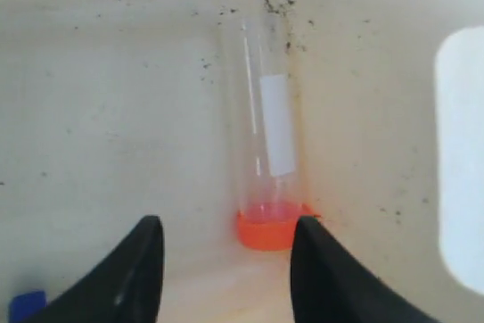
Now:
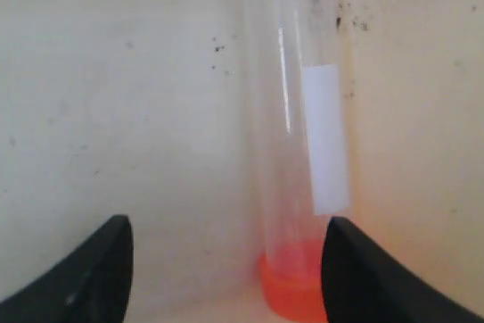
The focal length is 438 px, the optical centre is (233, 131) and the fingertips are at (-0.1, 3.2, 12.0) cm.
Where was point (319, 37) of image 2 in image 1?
[275, 56]
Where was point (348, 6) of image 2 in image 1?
[293, 35]
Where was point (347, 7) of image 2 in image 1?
[292, 35]
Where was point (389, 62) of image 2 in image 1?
[320, 70]
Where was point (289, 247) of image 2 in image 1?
[255, 202]
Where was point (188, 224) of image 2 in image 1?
[186, 190]
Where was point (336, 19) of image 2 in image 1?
[286, 43]
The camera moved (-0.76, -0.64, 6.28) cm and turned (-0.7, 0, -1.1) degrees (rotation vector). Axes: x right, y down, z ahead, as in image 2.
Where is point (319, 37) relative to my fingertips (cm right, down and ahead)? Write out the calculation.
In image 1: (275, 56)
Lens distortion: small
Without the rotation = (275, 56) rotated by (0.7, 0, 1.1) degrees = (277, 51)
Parallax in x = 277 − 319 = -42 px
Pixels from centre = 277 − 233 = 44 px
Depth = (focal length × move right − pixels from centre × move ahead) ÷ parallax = (438 × (-0.76) − 44 × 6.28) ÷ (-42) = (-332.88 − 276.32) ÷ (-42) = -609.2 ÷ (-42) = 14.5 cm
Right of the camera = (x − centre x) × depth ÷ focal length = (319 − 233) × 14.5 ÷ 438 = 2.8 cm
Down from the camera = (y − centre y) × depth ÷ focal length = (37 − 131) × 14.5 ÷ 438 = -3.1 cm
From the fingertips = (right, down, depth) − fingertips = (2.8, -3.1, 14.5) − (-0.1, 3.2, 12.0) = (2.9, -6.3, 2.5) cm
Would closing now pinch that exact spot? no
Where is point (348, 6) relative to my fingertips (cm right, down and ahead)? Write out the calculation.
In image 1: (293, 35)
Lens distortion: small
Without the rotation = (293, 35) rotated by (0.7, 0, 1.1) degrees = (295, 31)
Parallax in x = 295 − 348 = -53 px
Pixels from centre = 295 − 233 = 62 px
Depth = (focal length × move right − pixels from centre × move ahead) ÷ parallax = (438 × (-0.76) − 62 × 6.28) ÷ (-53) = (-332.88 − 389.36) ÷ (-53) = -722.24 ÷ (-53) = 13.6 cm
Right of the camera = (x − centre x) × depth ÷ focal length = (348 − 233) × 13.6 ÷ 438 = 3.6 cm
Down from the camera = (y − centre y) × depth ÷ focal length = (6 − 131) × 13.6 ÷ 438 = -3.9 cm
From the fingertips = (right, down, depth) − fingertips = (3.6, -3.9, 13.6) − (-0.1, 3.2, 12.0) = (3.7, -7.1, 1.6) cm
Would closing now pinch that exact spot? no
